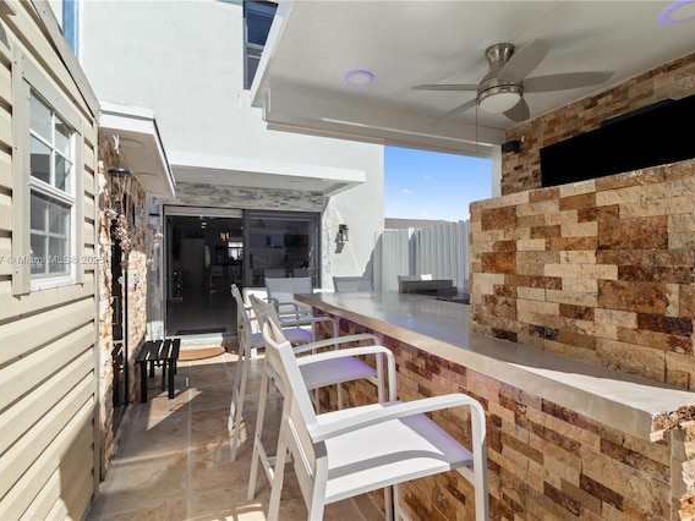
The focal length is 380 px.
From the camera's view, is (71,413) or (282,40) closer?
(71,413)

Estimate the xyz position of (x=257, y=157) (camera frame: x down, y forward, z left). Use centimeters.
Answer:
(-186, 673, 162)

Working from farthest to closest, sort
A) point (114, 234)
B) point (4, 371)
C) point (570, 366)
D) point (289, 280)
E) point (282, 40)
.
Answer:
point (289, 280), point (114, 234), point (282, 40), point (4, 371), point (570, 366)

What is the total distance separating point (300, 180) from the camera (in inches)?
239

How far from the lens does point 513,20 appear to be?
105 inches

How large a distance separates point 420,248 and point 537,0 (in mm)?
4781

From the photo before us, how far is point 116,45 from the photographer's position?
5877mm

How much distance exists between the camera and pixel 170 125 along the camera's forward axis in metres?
6.14

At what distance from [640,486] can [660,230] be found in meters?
0.63

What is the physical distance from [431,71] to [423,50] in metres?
0.38

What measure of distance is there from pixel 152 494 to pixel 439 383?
2.05 m

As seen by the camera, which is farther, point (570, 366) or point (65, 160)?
point (65, 160)

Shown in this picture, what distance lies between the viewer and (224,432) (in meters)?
3.23

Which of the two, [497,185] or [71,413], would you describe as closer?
[71,413]

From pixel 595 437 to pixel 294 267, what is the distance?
6.37 metres

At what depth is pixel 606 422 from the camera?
85cm

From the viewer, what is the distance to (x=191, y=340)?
6.23m

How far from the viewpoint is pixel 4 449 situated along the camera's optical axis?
1.33m

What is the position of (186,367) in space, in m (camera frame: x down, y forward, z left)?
(1.48, 5.15, 2.23)

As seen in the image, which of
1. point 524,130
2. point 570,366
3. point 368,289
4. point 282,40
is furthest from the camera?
point 368,289

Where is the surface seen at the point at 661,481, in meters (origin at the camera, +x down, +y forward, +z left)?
(0.52, 0.90, -0.74)

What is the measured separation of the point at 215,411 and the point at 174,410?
0.42 meters

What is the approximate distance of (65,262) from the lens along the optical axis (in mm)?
2025
